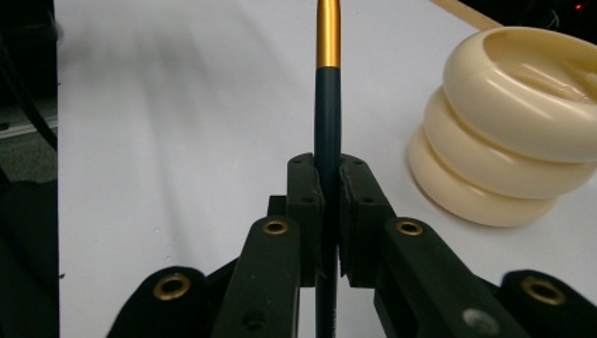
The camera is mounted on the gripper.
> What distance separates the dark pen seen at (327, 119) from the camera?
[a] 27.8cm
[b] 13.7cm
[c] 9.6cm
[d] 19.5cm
c
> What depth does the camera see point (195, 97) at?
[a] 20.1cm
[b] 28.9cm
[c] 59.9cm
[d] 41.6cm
b
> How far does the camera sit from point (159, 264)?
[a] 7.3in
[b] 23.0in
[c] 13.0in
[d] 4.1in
a
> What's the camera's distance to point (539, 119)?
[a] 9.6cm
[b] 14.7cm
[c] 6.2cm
b
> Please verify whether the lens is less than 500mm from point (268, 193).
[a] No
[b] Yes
b
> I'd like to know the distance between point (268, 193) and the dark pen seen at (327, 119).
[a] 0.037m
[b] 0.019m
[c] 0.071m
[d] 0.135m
d
